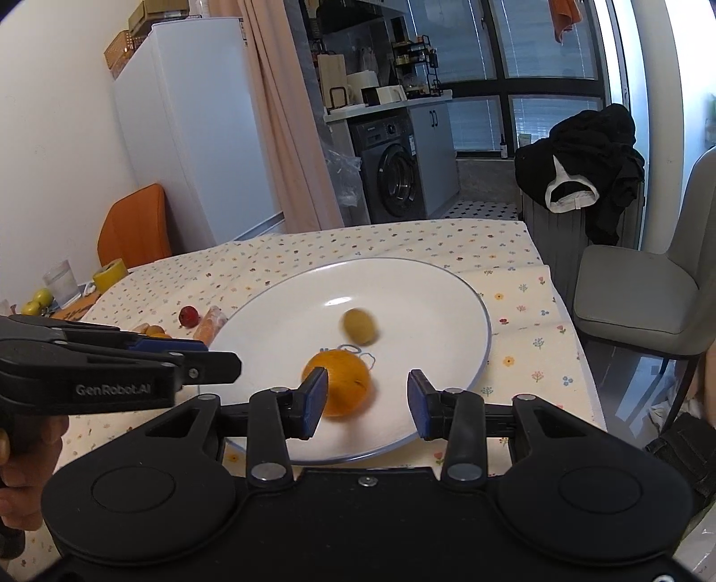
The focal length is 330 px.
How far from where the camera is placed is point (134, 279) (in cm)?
53.6

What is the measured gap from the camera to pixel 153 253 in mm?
1004

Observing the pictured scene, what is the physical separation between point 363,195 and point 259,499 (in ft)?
5.41

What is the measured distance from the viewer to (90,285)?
23.28 inches

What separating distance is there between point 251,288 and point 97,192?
1.26m

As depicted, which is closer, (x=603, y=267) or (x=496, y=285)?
(x=496, y=285)

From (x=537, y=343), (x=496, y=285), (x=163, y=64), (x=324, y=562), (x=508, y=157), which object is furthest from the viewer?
(x=508, y=157)

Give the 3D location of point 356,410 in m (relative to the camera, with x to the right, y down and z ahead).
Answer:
(-0.007, 0.072, 0.205)

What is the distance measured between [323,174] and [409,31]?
6.505 ft

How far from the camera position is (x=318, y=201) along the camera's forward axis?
4.284ft

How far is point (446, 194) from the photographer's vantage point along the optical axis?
95.47 inches

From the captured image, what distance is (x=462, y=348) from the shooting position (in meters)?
0.20

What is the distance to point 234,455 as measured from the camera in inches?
7.50

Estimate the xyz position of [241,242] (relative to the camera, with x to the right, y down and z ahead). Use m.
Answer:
(-0.209, -0.089, 0.524)

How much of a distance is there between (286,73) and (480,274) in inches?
47.00

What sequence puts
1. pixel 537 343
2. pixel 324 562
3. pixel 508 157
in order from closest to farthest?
1. pixel 324 562
2. pixel 537 343
3. pixel 508 157

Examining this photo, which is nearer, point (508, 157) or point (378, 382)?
point (378, 382)

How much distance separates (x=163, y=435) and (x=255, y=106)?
4.142 feet

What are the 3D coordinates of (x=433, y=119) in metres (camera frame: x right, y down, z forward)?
(0.462, -1.246, 2.093)

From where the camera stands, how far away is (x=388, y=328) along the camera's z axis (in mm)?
263

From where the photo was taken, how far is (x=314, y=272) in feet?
1.01

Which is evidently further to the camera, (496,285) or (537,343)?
(496,285)

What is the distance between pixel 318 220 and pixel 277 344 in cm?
112.8
